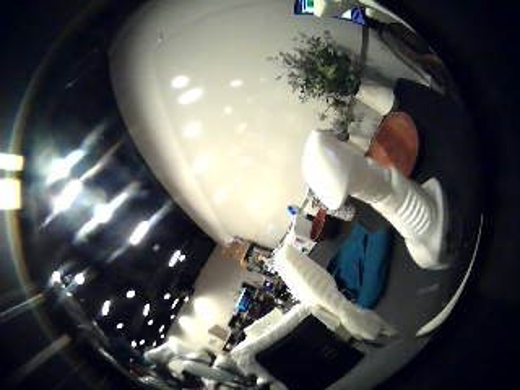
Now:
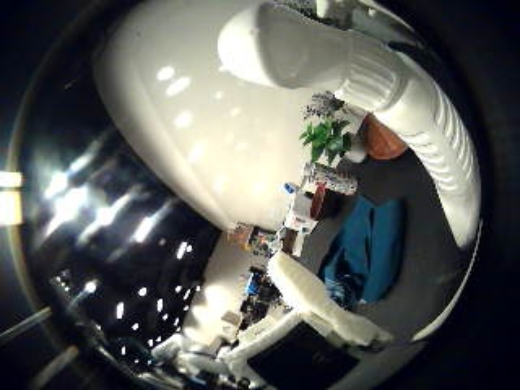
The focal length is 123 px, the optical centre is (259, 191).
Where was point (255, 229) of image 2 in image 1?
[252, 246]
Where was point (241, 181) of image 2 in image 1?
[244, 197]
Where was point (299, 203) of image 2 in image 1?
[300, 224]
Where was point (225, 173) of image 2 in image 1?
[229, 188]
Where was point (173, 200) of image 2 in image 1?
[171, 205]
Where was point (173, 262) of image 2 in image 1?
[164, 269]
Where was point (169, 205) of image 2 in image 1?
[167, 210]
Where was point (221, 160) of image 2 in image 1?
[227, 175]
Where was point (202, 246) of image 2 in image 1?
[195, 256]
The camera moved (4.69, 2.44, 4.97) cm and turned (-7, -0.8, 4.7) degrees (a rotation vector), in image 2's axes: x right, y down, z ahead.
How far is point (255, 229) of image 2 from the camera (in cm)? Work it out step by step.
Match in image 1: (252, 246)
Lens distortion: small
Corrected for the turn = (252, 246) rotated by (7, 0.8, -4.7) degrees = (258, 229)
Disparity in x = 258 − 255 = 3 px, too small to triangulate
Depth ≈ 249.1 cm
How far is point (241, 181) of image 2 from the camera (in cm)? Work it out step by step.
Match in image 1: (244, 197)
Lens distortion: small
Corrected for the turn = (244, 197) rotated by (7, 0.8, -4.7) degrees = (246, 183)
Disparity in x = 246 − 241 = 5 px, too small to triangulate
Depth ≈ 133.6 cm
